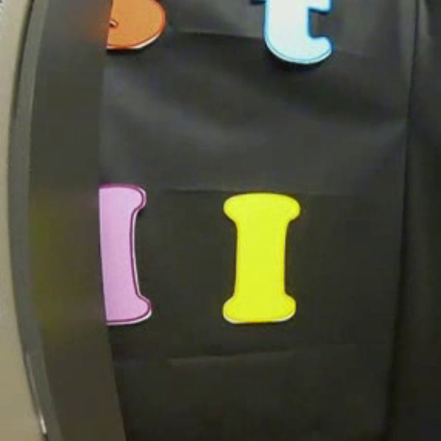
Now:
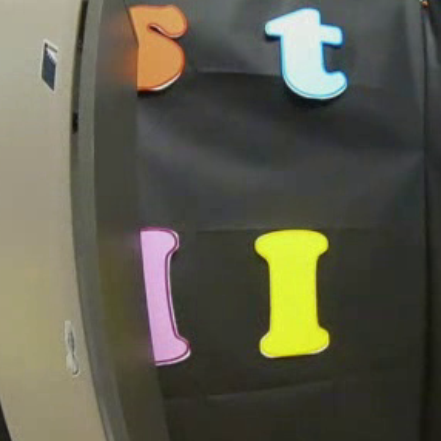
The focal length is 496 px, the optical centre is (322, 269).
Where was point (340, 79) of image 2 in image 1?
[324, 45]
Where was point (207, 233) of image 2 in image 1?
[175, 192]
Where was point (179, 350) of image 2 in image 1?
[139, 311]
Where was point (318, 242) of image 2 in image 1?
[290, 208]
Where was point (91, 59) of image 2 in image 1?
[42, 11]
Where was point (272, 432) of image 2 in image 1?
[231, 402]
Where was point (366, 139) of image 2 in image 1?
[347, 106]
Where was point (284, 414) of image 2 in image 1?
[242, 382]
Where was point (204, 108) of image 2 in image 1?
[181, 68]
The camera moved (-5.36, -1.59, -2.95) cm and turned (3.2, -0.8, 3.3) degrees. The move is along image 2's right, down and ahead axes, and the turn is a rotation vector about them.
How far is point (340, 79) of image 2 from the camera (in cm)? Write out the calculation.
Match in image 1: (324, 45)
Lens distortion: too large to triangulate
Depth ≈ 109.4 cm
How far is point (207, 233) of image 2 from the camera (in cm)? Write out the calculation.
Match in image 1: (175, 192)
Lens distortion: too large to triangulate
Depth ≈ 101.6 cm
